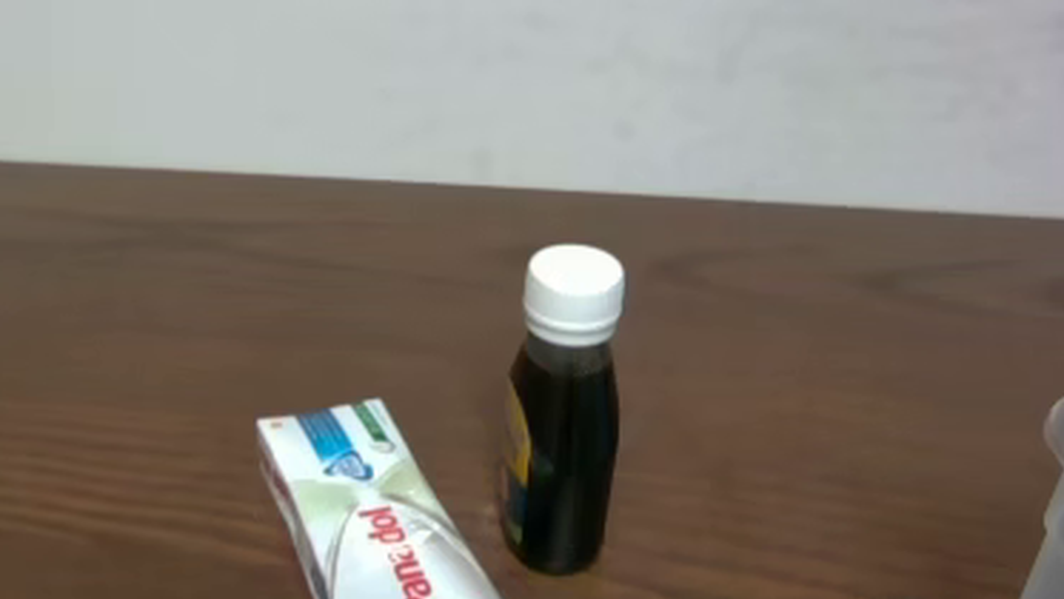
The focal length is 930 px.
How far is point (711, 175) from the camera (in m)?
0.57
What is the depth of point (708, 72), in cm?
53.8
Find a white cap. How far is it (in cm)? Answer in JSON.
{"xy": [577, 275], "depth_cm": 27.6}
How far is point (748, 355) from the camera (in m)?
0.44
